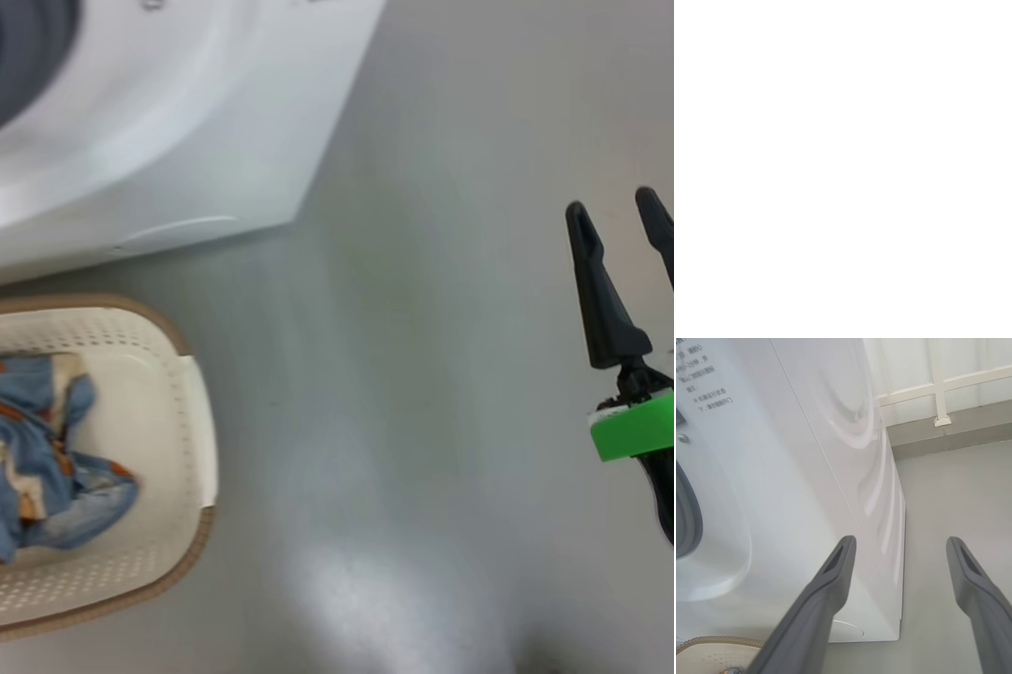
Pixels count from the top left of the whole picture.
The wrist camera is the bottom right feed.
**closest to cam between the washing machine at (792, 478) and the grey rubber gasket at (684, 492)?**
the washing machine

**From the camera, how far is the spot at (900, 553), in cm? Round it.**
roughly 52 centimetres

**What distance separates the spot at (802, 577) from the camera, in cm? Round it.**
roughly 30 centimetres

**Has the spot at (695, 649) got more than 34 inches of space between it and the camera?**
no

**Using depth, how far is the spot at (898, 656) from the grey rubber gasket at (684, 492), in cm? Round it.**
roughly 41 centimetres

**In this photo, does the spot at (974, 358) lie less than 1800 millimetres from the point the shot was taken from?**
yes

